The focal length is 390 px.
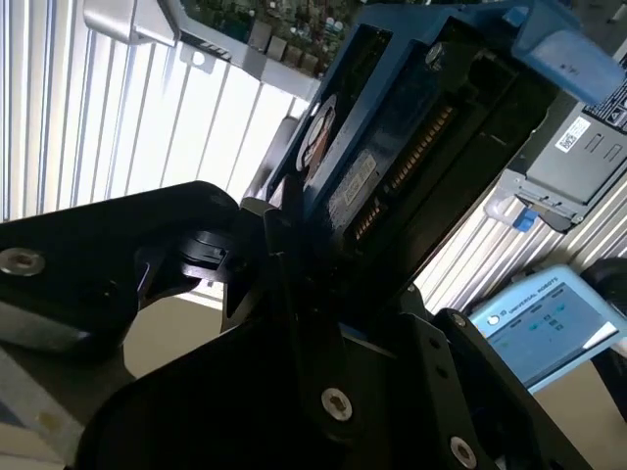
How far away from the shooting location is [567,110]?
0.967 ft

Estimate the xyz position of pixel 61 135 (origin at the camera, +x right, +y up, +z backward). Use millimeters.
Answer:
(-300, 117, -460)

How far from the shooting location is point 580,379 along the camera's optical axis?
1.895m

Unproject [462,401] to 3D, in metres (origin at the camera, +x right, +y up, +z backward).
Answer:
(0.032, -0.036, -0.082)

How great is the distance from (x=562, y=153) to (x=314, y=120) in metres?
0.235

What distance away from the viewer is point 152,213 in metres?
0.092

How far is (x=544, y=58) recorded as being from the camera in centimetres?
7.6

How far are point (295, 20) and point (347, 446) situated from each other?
41.1 cm

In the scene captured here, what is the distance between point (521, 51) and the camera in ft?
0.251

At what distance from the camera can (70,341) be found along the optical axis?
0.063 metres

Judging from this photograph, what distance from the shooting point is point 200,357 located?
2.85 inches

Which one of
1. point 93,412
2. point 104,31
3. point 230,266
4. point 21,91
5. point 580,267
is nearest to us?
point 93,412

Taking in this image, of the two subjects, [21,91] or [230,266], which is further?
[21,91]

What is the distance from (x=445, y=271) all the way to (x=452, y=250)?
0.038 m

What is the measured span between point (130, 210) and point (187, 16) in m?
0.235

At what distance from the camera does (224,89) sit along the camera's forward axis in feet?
1.423

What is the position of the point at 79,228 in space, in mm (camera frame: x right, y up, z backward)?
(-48, 1, -79)

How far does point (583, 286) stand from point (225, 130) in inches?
20.99

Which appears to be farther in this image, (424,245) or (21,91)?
(21,91)

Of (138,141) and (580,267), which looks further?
(580,267)

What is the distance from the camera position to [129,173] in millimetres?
486

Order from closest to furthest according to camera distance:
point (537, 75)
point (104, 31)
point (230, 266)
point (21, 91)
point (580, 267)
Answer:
point (537, 75) < point (230, 266) < point (104, 31) < point (21, 91) < point (580, 267)

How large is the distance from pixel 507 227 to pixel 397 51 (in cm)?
47.8
